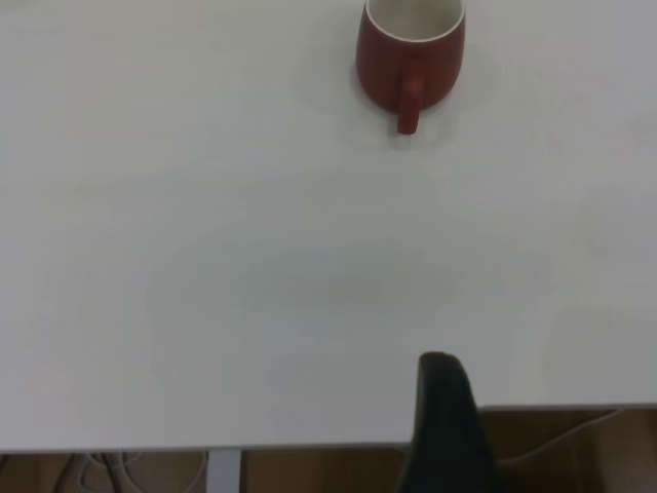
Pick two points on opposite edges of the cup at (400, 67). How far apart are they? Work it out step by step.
Actual size: about 8.8 cm
Endpoints: (356, 67), (460, 67)
Apparent size = 460 - 356 = 104 px
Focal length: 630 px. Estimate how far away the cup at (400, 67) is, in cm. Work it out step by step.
Depth = focal length * actual size / apparent size = 630 * 8.8 / 104 = 53.3 cm
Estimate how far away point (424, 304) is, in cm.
49.0
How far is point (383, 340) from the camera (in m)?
0.478
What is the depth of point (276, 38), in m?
0.614
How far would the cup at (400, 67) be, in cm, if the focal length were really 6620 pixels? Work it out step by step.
Depth = focal length * actual size / apparent size = 6620 * 8.8 / 104 = 560.2 cm
